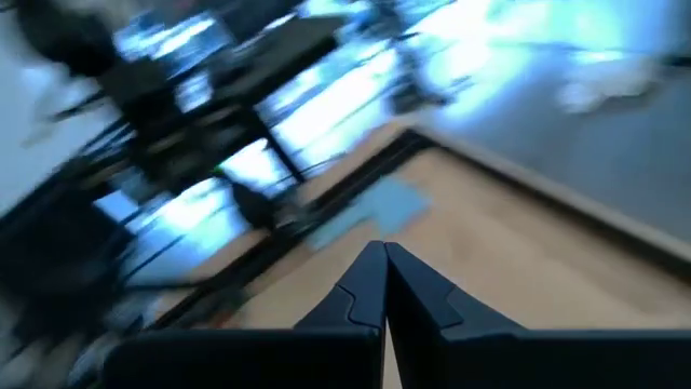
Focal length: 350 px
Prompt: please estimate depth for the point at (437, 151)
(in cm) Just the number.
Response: 71.4

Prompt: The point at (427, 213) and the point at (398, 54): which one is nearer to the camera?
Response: point at (427, 213)

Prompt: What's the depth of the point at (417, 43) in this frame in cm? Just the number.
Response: 298.0

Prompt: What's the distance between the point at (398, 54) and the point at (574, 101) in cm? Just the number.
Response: 157.0

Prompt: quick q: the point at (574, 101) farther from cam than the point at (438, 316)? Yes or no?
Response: yes

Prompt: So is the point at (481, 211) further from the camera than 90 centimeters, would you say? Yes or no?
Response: no

